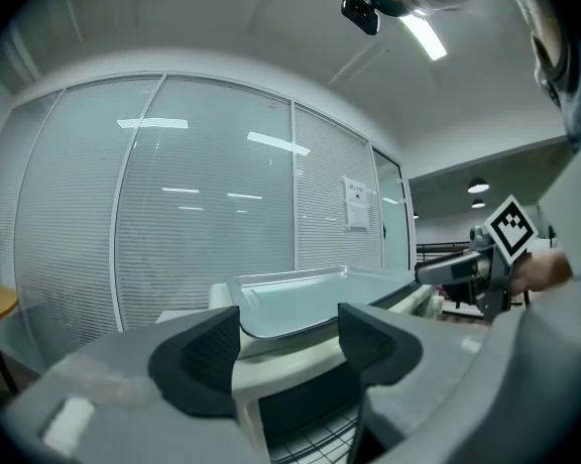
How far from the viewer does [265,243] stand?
0.89 m

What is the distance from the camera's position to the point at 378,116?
186.6cm

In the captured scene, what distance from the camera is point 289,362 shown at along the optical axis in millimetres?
89

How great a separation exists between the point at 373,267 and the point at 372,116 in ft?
7.00

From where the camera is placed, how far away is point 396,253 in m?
1.69

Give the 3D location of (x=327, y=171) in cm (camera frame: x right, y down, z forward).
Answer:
(30.6, -49.4, 118.6)

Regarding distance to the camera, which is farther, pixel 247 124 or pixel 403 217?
pixel 403 217

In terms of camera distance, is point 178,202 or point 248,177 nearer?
point 178,202

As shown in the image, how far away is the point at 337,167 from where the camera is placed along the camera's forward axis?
1252mm

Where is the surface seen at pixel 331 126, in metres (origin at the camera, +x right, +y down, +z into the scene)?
(0.412, -1.042, 1.299)

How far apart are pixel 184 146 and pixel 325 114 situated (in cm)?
127.9

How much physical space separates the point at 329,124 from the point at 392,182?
1.22m

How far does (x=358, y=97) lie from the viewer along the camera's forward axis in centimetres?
165.2

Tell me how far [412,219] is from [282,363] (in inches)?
102.30

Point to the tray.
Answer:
(302, 305)

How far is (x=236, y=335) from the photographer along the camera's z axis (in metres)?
0.08

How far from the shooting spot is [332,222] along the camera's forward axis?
1.15 meters

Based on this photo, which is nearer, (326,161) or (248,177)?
(248,177)
